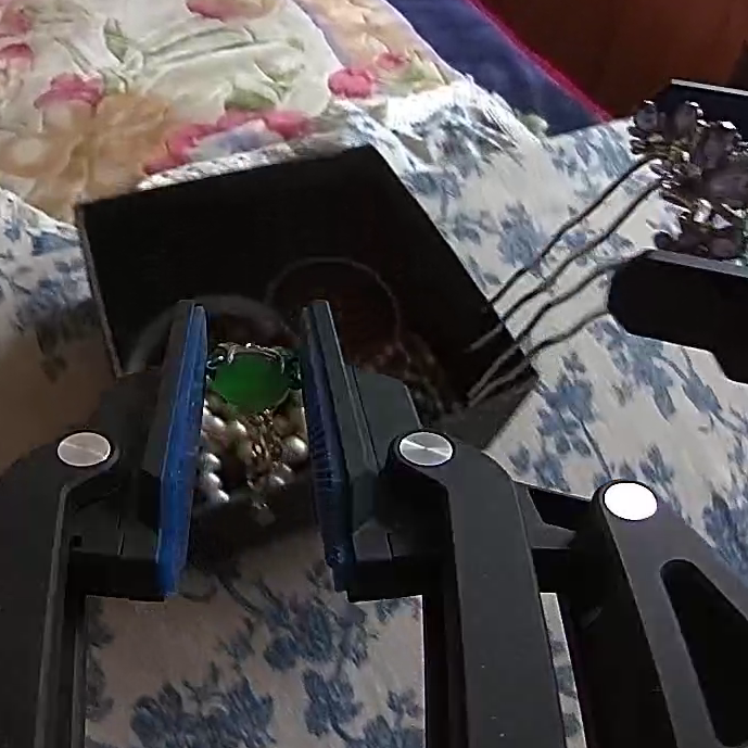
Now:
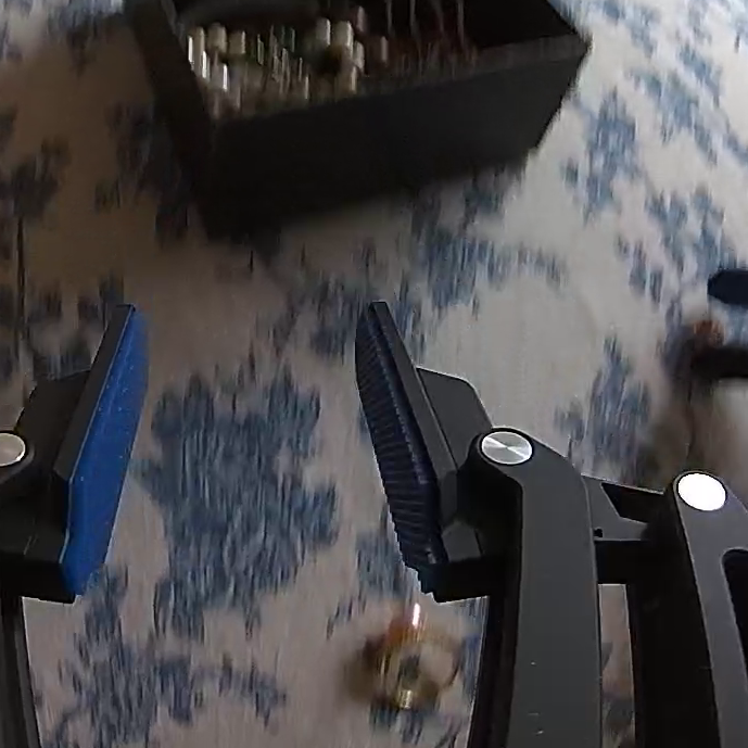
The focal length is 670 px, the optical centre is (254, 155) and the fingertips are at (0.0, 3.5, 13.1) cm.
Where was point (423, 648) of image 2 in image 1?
out of view
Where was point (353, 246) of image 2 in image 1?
[304, 568]
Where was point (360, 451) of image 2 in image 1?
[307, 741]
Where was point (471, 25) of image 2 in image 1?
[424, 326]
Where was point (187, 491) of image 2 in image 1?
out of view
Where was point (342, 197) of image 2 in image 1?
[293, 525]
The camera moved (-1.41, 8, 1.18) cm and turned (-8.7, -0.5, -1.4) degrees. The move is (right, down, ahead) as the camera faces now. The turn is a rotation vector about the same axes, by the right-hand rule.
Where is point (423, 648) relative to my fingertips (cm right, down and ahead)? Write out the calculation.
In image 1: out of view, so can't triangulate
Depth by eye ≈ 12.7 cm
Right of the camera ≈ 4.1 cm
Down from the camera ≈ 12.0 cm
Offset = (right, down, depth) - fingertips = (4.1, 12.0, 12.7) - (0.0, 3.5, 13.1) = (4.1, 8.5, -0.4) cm
If I closed now, would that point be between the fingertips? no
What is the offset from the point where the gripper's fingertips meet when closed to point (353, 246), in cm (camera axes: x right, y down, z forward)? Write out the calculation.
In image 1: (304, 568)
Lens distortion: too large to triangulate
Depth by eye ≈ 20.5 cm
Right of the camera = (x - centre x) * depth / focal length = (353 - 254) * 20.5 / 670 = 3.0 cm
Down from the camera = (y - centre y) * depth / focal length = (246 - 155) * 20.5 / 670 = 2.8 cm
Offset = (right, down, depth) - fingertips = (3.0, 2.8, 20.5) - (0.0, 3.5, 13.1) = (3.0, -0.7, 7.4) cm
If I closed now, would that point be between the fingertips? no
